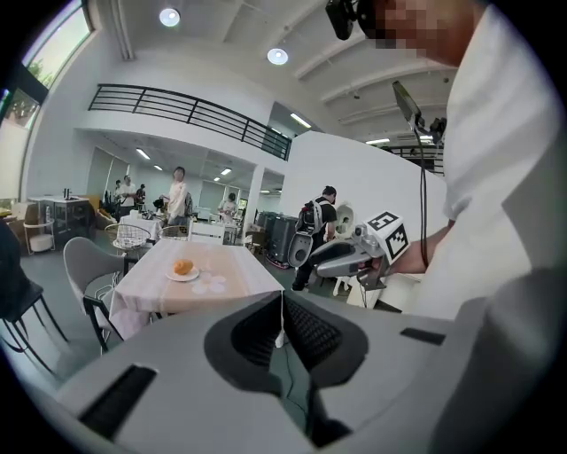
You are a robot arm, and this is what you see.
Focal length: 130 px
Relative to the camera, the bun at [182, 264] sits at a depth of 0.49 metres.
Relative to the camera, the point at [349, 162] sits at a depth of 2.53 metres.
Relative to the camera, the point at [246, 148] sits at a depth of 3.33 metres.
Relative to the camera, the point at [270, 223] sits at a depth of 3.17 metres.
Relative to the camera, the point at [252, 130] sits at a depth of 3.35 metres.
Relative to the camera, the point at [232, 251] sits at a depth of 0.99 metres.
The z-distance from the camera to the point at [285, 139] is 3.95 metres.
